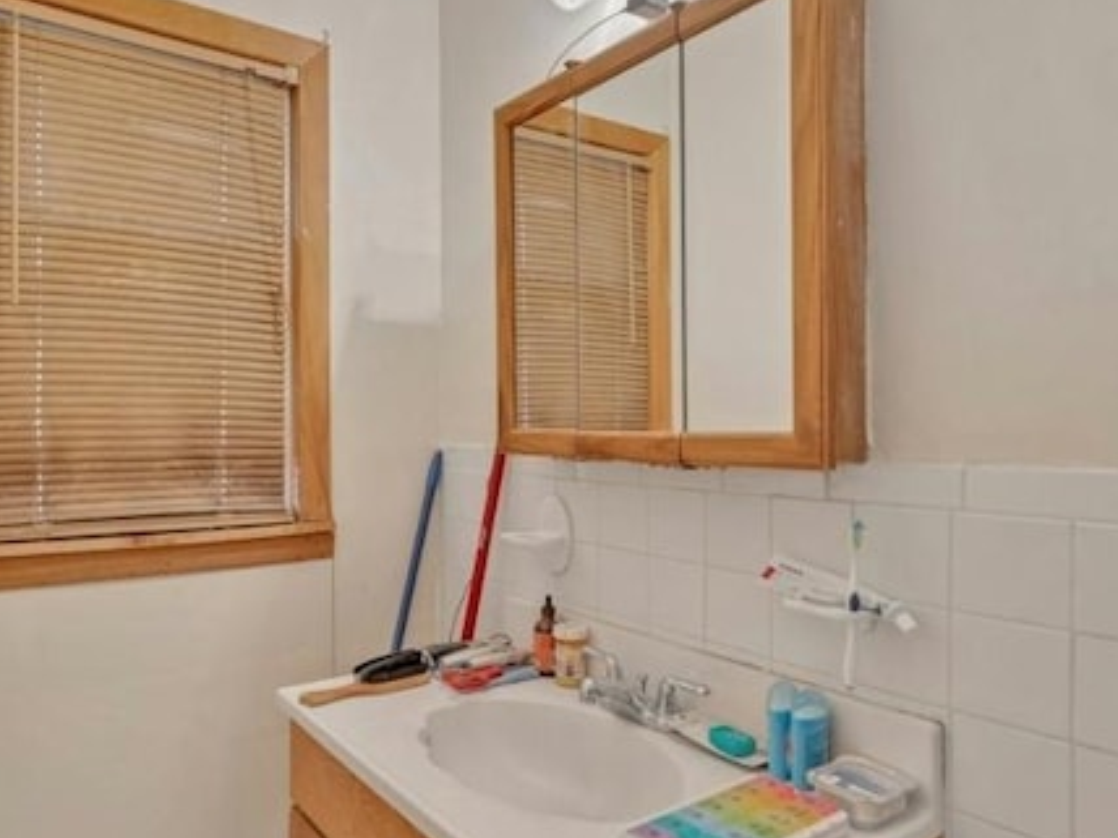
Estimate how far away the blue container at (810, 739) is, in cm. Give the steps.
Endpoints: (808, 691), (808, 787)
Real size ≈ 12.4 cm
Size in the image = 787 − 691 = 96 px
Focal length ≈ 770 px
Distance from the camera = focal length × real size ÷ size in the image = 770 × 12.4 ÷ 96 = 99.5 cm
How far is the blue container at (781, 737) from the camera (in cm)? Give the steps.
Endpoints: (784, 681), (775, 777)
Real size ≈ 12.8 cm
Size in the image = √((784 − 775)² + (777 − 681)²) = 96 px
Distance from the camera = focal length × real size ÷ size in the image = 770 × 12.8 ÷ 96 = 102.7 cm
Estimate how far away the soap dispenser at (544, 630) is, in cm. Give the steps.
Endpoints: (546, 594), (543, 675)
Real size ≈ 15.3 cm
Size in the image = √((546 − 543)² + (675 − 594)²) = 81 px
Distance from the camera = focal length × real size ÷ size in the image = 770 × 15.3 ÷ 81 = 145.4 cm
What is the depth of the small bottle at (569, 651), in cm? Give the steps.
Endpoints: (572, 623), (572, 688)
Real size ≈ 11.7 cm
Size in the image = 688 − 623 = 65 px
Distance from the camera = focal length × real size ÷ size in the image = 770 × 11.7 ÷ 65 = 138.6 cm
